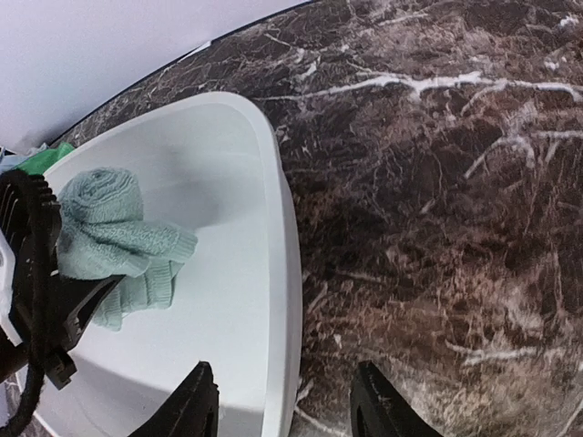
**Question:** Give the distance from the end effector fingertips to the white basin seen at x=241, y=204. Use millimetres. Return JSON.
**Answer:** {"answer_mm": 168}

